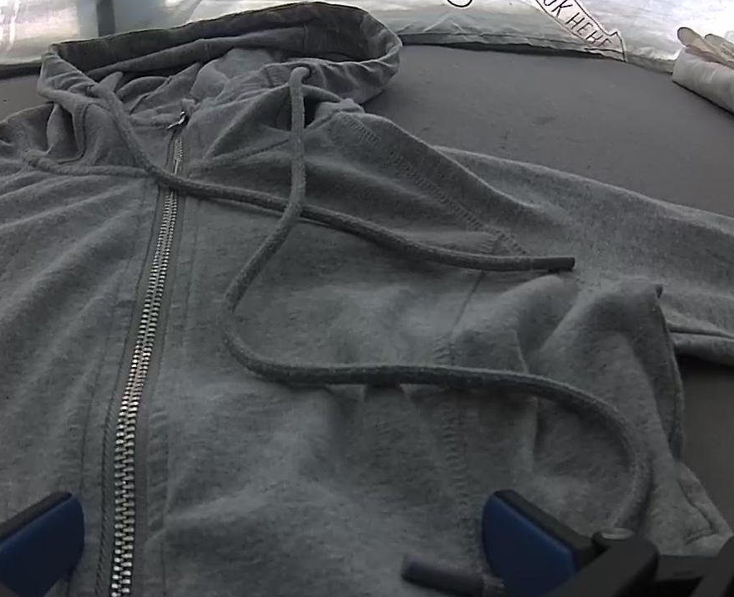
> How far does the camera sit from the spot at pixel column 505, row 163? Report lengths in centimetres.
28.9 centimeters
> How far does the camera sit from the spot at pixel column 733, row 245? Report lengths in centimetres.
26.7 centimeters
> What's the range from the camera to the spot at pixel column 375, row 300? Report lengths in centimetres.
20.9 centimeters
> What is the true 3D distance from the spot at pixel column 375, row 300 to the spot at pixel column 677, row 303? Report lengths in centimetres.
12.6 centimeters
